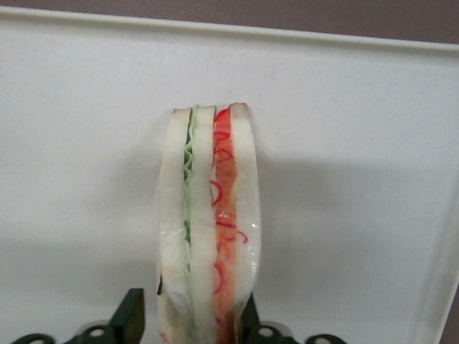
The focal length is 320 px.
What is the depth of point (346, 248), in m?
0.228
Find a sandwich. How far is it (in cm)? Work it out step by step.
Location: (209, 246)
Opposite edges: (159, 249), (261, 248)
Size in the image = sqrt((261 - 159)^2 + (249 - 248)^2) = 102 px
Actual size: about 4.3 cm
Depth = focal length * actual size / size in the image = 320 * 4.3 / 102 = 13.5 cm
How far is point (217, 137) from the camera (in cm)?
15.4
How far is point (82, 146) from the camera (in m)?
0.204
